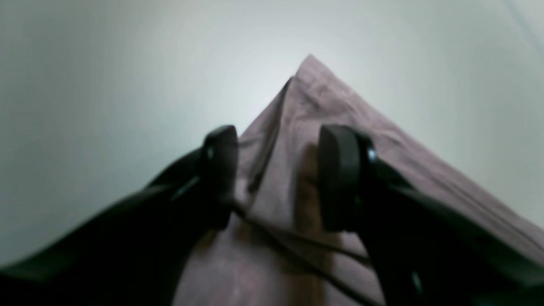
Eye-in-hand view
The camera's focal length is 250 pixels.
what depth is point [237, 32] at
A rough figure will do. Reply in plain English. -> About 18 cm.
camera to point [392, 48] distance pls
A rough figure will do. Reply in plain English. -> I'd estimate 20 cm.
What's the depth to point [14, 213]? A rough figure will do. Reply in plain English. -> 13 cm or so.
Estimate the real-world distance between point [466, 19] and point [237, 32]. A rough figure will do. Reply in plain English. -> Looks like 21 cm.
Depth estimate for point [466, 19], please. A rough figure will do. Reply in plain English. -> Roughly 23 cm.
Less than 10 cm between the lens and point [105, 87]? Answer yes or no. -> no
